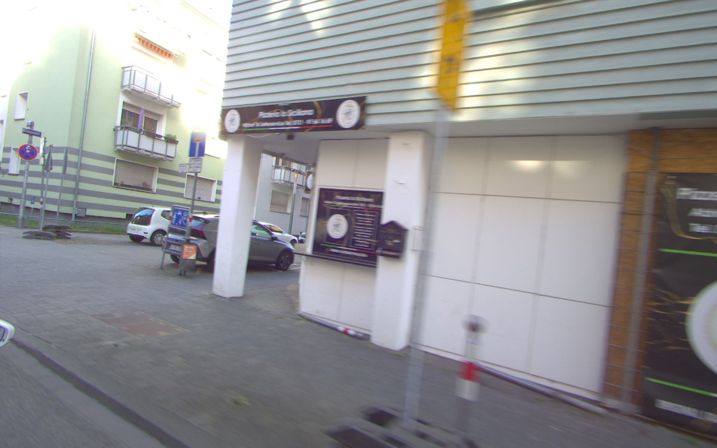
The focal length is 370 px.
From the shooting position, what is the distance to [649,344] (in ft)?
12.8

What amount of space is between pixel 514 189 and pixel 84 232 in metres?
17.3

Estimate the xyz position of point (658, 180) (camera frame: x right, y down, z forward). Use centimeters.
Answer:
(317, -55, 391)

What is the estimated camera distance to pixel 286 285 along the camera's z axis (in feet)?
30.4

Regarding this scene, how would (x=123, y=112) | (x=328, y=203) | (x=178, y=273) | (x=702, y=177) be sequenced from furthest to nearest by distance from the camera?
(x=123, y=112) > (x=178, y=273) > (x=328, y=203) > (x=702, y=177)

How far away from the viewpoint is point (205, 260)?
30.4ft

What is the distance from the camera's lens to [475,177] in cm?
504

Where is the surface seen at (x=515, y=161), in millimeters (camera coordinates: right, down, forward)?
(2024, -915, 4790)

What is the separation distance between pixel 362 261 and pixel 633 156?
12.0 ft

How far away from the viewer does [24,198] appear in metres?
18.2

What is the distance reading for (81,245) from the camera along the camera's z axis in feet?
38.6

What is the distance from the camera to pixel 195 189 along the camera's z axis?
2225 cm

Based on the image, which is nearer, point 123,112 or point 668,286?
point 668,286

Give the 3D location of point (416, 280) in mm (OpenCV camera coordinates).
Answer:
(819, 649, 5319)

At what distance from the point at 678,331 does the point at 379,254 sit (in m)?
3.30

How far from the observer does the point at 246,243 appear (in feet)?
23.0

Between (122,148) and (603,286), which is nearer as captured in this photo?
(603,286)

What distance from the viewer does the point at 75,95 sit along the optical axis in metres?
16.2

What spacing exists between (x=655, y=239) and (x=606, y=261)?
19.7 inches

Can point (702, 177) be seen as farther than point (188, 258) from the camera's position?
No

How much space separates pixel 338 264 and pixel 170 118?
18.4 meters

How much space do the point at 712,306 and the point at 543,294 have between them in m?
1.52

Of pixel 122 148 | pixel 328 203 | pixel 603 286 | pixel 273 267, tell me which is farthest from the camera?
pixel 122 148
